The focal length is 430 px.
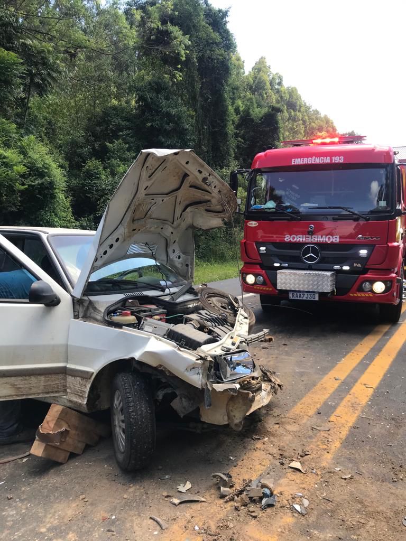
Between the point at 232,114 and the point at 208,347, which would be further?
the point at 232,114

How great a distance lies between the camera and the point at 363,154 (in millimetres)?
6273

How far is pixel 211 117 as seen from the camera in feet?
78.2

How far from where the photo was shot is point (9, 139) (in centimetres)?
1236

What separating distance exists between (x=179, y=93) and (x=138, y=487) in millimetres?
21931

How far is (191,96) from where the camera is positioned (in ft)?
74.1

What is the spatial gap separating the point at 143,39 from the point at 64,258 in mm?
20678

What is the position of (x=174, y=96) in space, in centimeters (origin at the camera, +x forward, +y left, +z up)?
(2050, 135, 828)

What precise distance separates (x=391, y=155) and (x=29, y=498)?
6058mm

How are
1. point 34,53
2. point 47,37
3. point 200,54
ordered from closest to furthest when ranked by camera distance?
point 34,53 < point 47,37 < point 200,54

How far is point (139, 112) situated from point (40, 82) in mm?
6314

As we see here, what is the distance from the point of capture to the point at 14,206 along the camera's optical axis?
11.8 meters

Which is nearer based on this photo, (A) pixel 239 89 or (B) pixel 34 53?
(B) pixel 34 53

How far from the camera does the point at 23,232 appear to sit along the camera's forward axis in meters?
3.81

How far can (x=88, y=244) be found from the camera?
405 centimetres

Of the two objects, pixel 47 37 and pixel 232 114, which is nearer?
pixel 47 37

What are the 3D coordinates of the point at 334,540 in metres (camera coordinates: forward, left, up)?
(2.25, -0.69, -1.41)

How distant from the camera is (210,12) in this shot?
74.7ft

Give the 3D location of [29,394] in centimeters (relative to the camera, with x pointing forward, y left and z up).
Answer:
(323, 130, -93)

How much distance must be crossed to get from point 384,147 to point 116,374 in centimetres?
525

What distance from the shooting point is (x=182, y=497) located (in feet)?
8.63

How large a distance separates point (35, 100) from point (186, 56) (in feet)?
28.4

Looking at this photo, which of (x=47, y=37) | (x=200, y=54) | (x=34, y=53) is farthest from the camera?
(x=200, y=54)
